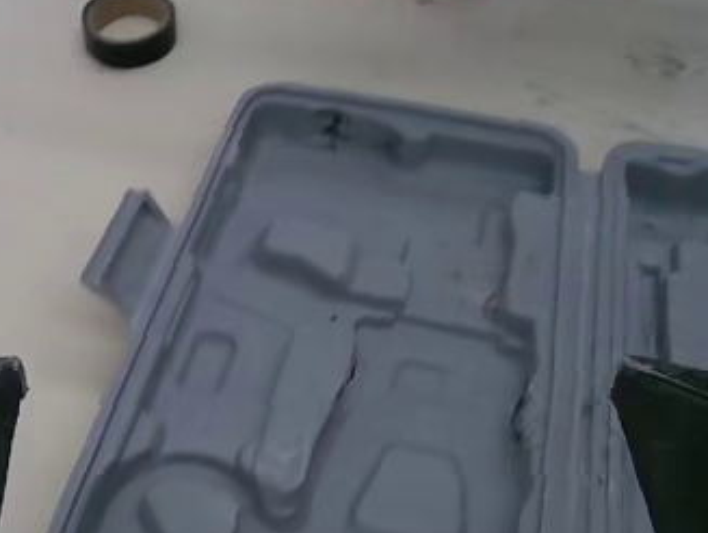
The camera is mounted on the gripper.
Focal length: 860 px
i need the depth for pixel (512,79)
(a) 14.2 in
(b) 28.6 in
a
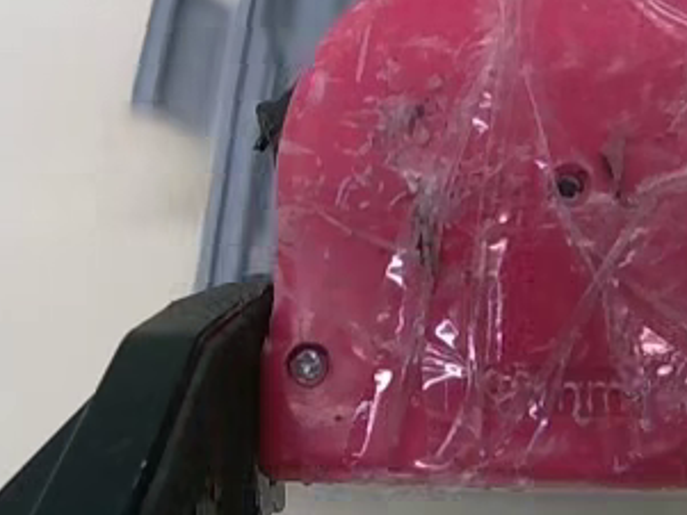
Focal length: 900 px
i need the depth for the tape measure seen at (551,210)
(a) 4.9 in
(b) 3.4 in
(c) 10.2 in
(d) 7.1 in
b
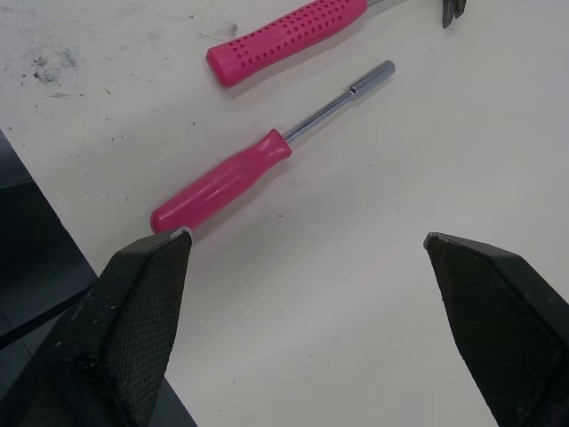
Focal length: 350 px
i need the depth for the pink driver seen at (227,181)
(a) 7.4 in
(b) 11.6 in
a
